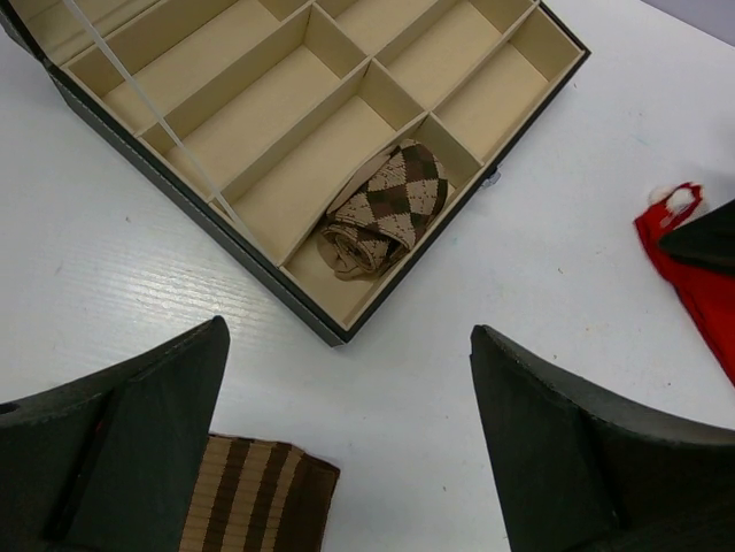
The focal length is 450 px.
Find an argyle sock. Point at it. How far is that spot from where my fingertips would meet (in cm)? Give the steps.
Where the fingertips would meet: pixel (347, 332), depth ~ 14.9 cm
Argyle sock: pixel (385, 209), depth ~ 29.8 cm
Ahead = object depth - fingertip depth = 29.8 - 14.9 = 14.9 cm
Right of the fingertips ~ 1.9 cm
Down from the fingertips ~ -6.3 cm
Straight-line distance = sqrt(ahead**2 + right**2 + down**2) = sqrt(14.9**2 + 1.9**2 + (-6.3)**2) = 16.3 cm
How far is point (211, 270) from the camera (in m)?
0.315
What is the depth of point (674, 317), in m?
0.421
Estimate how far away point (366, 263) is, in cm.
32.2
